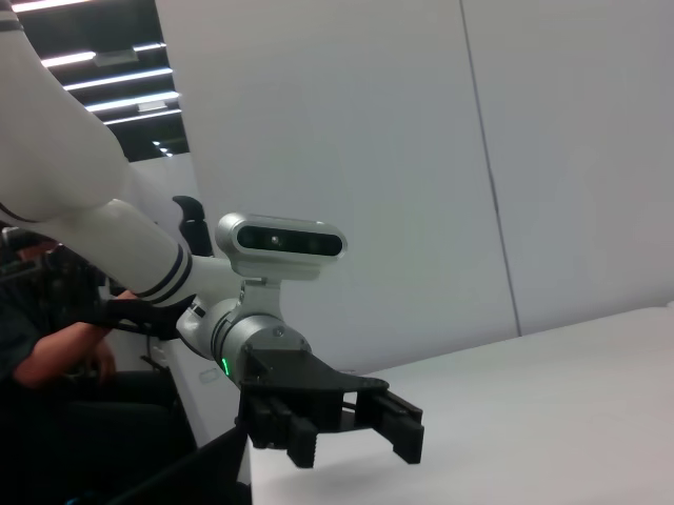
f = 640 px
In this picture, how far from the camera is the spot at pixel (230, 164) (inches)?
34.1 inches

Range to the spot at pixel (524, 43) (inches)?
35.3 inches

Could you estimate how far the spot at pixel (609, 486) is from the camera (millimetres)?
452 millimetres

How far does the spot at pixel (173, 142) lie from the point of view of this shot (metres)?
4.771 metres

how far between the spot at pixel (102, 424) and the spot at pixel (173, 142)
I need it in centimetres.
342.1 centimetres

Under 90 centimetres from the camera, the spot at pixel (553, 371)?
yes

